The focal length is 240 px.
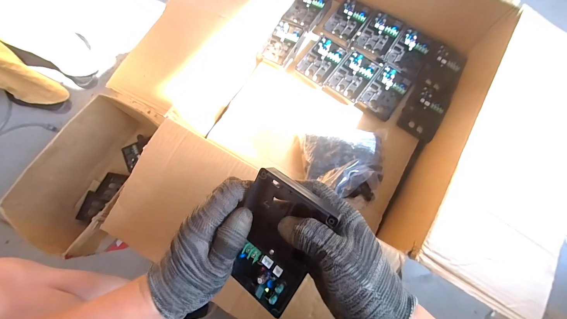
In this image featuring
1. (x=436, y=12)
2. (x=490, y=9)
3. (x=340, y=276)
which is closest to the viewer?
(x=340, y=276)

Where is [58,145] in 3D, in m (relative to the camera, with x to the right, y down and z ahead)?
(-0.559, -0.034, 0.602)

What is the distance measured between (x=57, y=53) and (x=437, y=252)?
1108mm

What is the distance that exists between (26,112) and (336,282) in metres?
1.114

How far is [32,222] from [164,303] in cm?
65.5

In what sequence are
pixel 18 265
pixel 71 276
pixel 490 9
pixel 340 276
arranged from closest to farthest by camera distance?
1. pixel 340 276
2. pixel 18 265
3. pixel 71 276
4. pixel 490 9

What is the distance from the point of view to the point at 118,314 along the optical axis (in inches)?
8.19

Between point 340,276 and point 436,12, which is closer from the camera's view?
point 340,276

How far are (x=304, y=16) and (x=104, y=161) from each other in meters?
0.728

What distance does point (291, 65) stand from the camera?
0.621 metres

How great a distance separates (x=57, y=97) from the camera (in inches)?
28.70

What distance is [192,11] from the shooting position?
0.554 metres

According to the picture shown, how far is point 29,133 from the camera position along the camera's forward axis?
0.791 m

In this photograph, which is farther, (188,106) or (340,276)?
(188,106)

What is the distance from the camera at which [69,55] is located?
77.9 cm

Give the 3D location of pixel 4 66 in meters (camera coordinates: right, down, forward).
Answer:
(-0.666, -0.221, 0.577)

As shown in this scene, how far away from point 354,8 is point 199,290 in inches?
27.62

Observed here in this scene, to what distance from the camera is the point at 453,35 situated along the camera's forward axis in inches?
23.32

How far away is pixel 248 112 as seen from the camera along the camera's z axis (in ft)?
2.016

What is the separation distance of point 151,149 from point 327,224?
344 mm

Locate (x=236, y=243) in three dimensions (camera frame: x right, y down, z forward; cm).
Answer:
(-4.3, 7.7, 22.2)

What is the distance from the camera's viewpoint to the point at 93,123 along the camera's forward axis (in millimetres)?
653

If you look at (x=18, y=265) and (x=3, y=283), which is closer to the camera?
(x=3, y=283)
